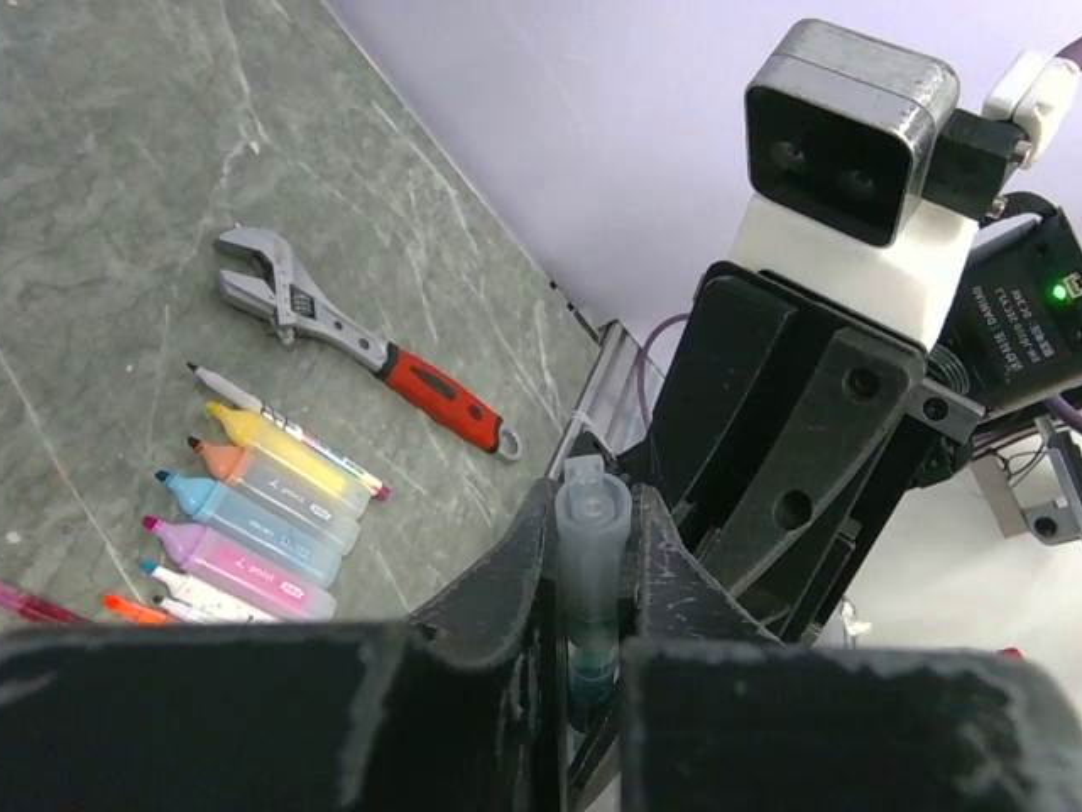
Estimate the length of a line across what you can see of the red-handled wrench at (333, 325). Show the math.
Physical size: about 25.3 cm
Edges: (217, 244), (519, 454)
Apparent size = sqrt((519 - 217)^2 + (454 - 244)^2) = 368 px
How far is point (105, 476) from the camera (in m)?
0.337
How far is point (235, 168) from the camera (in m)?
0.471
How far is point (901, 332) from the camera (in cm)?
17.8
